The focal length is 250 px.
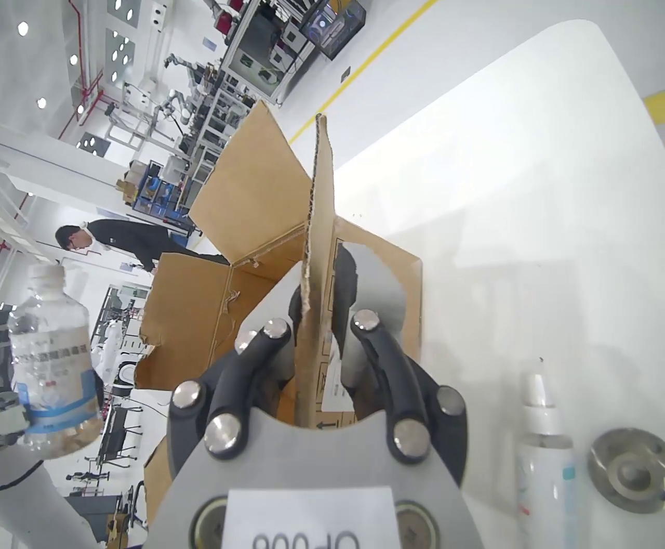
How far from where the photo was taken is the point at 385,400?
0.217 feet

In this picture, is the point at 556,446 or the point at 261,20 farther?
the point at 261,20

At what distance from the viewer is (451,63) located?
1160 mm

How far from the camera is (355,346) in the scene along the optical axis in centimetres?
8.2

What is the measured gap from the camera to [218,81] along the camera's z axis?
4.486 metres

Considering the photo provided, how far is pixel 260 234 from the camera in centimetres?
34.1

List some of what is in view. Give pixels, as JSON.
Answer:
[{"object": "round metal disc", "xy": [625, 468]}, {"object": "bottle", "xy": [50, 363]}]

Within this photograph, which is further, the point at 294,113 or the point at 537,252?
the point at 294,113

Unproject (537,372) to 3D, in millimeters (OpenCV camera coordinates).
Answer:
(190, 91, 203)

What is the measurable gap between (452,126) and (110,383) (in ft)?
7.839

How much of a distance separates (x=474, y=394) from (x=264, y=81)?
3863mm

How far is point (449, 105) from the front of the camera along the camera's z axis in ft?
1.163

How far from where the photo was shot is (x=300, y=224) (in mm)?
284

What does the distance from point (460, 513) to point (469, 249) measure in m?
0.284

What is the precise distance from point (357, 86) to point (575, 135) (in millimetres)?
2050

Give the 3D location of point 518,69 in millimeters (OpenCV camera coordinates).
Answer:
(247, -248, 278)

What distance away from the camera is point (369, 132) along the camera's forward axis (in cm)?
156.3

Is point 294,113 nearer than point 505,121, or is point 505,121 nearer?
point 505,121
